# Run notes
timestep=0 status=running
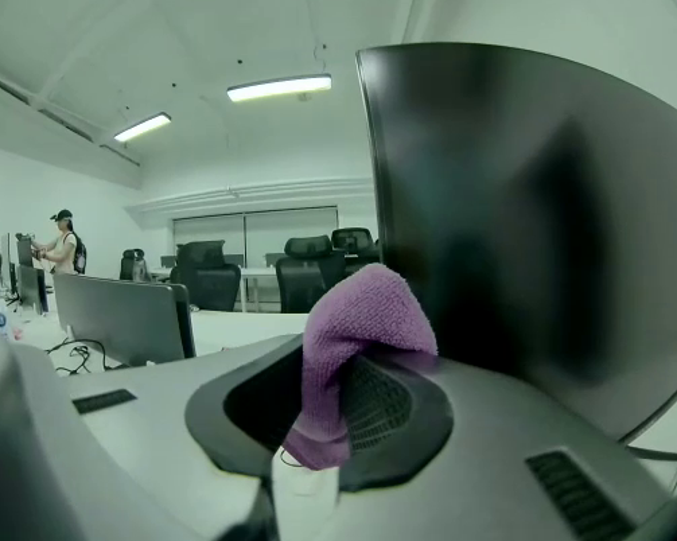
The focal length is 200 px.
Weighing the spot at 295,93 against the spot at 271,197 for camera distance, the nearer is the spot at 295,93.
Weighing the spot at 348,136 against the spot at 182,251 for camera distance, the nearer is the spot at 182,251.
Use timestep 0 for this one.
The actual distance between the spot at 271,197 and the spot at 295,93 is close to 171 cm.
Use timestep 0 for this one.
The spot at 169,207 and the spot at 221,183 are 127 cm apart.
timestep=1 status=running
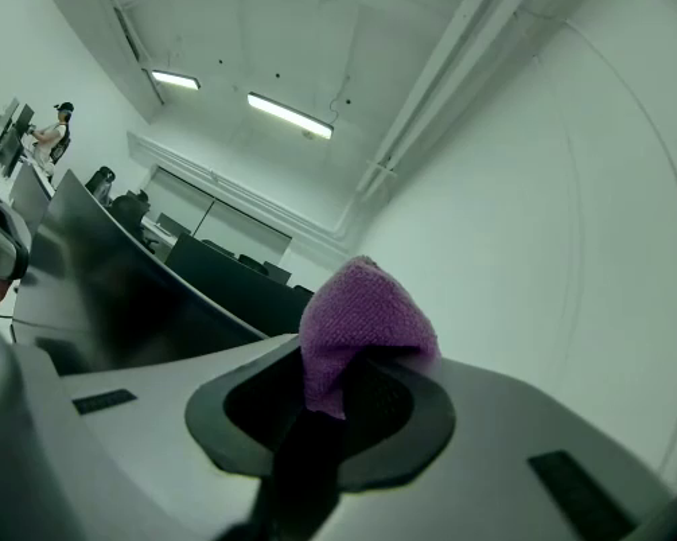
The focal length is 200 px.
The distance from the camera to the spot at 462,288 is 83 cm.
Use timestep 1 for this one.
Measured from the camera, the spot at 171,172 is 322 cm away.
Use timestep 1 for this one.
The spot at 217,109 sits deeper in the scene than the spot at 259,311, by 228 cm.
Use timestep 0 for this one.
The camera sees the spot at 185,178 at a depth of 311 cm.
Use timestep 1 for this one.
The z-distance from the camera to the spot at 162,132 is 289 cm.
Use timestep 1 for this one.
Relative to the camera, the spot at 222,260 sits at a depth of 53 cm.
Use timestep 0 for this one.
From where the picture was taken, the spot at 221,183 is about 313 cm away.
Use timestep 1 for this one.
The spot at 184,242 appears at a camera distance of 50 cm.
